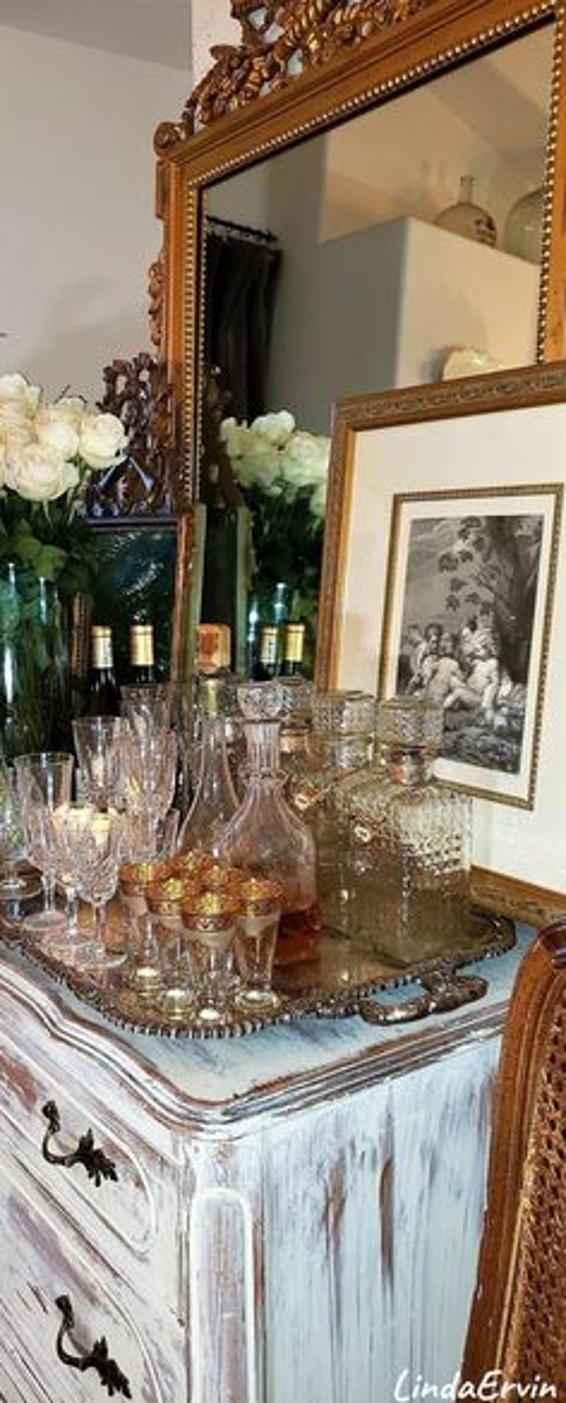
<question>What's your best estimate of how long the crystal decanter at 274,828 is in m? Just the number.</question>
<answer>0.3</answer>
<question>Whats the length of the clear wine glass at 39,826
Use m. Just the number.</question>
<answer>0.2</answer>
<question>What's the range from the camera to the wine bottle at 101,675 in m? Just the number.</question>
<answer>2.1</answer>
